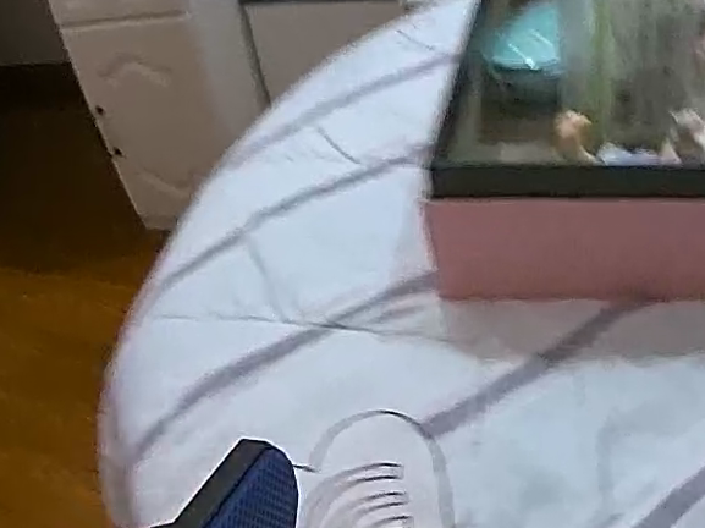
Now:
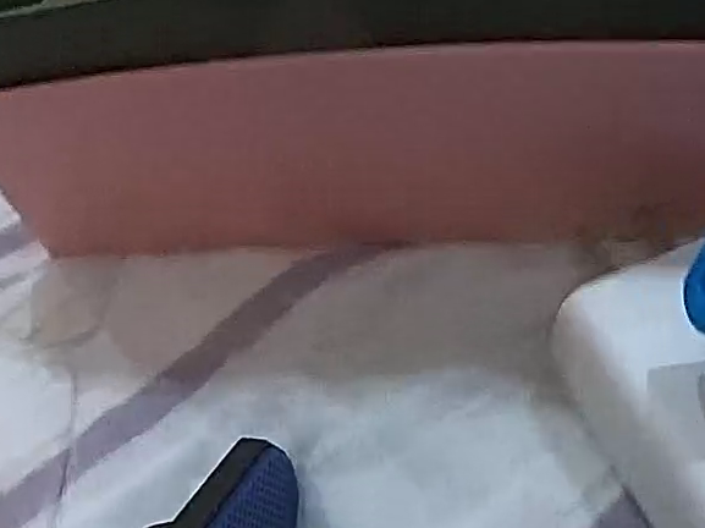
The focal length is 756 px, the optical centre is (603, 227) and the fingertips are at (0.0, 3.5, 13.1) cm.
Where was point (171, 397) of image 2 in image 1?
[544, 367]
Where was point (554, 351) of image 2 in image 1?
out of view
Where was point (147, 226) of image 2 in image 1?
[521, 282]
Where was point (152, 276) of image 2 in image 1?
[517, 309]
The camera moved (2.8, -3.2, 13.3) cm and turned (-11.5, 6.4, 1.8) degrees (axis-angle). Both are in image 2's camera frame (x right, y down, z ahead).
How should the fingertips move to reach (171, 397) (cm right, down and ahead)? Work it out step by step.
Match in image 1: (544, 367)
Lens distortion: too large to triangulate
Estimated depth ~ 11.1 cm
Right of the camera ~ -7.3 cm
Down from the camera ~ 2.9 cm
Offset = (right, down, depth) - fingertips = (-7.3, 2.9, 11.1) - (0.0, 3.5, 13.1) = (-7.3, -0.6, -2.0) cm
Between the fingers? no
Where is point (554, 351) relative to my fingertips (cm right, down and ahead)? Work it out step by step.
Match in image 1: out of view, so can't triangulate
Estimated depth ~ 12.1 cm
Right of the camera = (x - centre x) * depth / focal length = (554 - 603) * 12.1 / 756 = -0.8 cm
Down from the camera = (y - centre y) * depth / focal length = (351 - 227) * 12.1 / 756 = 2.0 cm
Offset = (right, down, depth) - fingertips = (-0.8, 2.0, 12.1) - (0.0, 3.5, 13.1) = (-0.8, -1.5, -1.0) cm
Between the fingers? maybe
